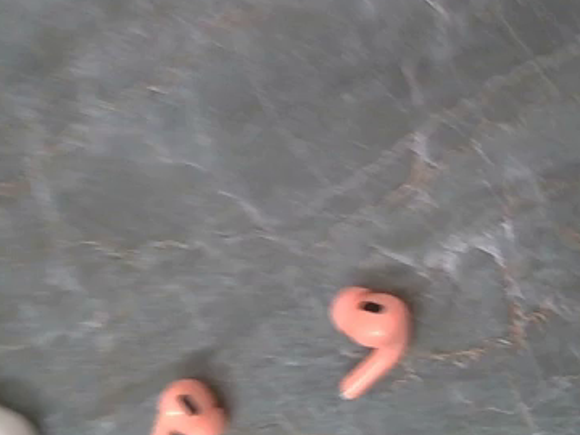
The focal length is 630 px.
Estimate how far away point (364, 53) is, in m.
0.171
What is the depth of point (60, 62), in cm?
21.4
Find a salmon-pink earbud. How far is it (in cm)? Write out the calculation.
Position in the image: (369, 316)
Opposite edges: (366, 288), (378, 377)
Size in the image = √((378 − 366)² + (377 − 288)²) = 90 px
Real size ≈ 2.5 cm
Depth = focal length × real size / size in the image = 630 × 2.5 / 90 = 17.5 cm
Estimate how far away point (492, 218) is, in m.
0.161
